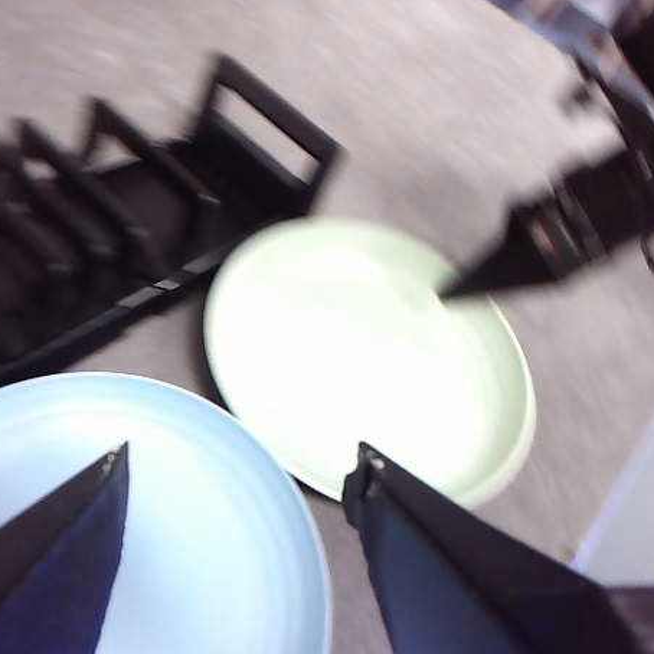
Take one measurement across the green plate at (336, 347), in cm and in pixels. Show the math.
Physical size ≈ 20.9 cm
Opposite edges: (246, 242), (496, 493)
Size in pixels = √((496 − 246)² + (493 − 242)²) = 354 px
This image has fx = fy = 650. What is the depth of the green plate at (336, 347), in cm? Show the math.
Distance from the camera = focal length × physical size / size in pixels = 650 × 20.9 / 354 = 38.4 cm
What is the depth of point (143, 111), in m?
0.517
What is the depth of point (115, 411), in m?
0.336
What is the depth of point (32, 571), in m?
0.080
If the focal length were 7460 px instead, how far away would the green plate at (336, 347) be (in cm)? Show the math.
Distance from the camera = focal length × physical size / size in pixels = 7460 × 20.9 / 354 = 440.4 cm
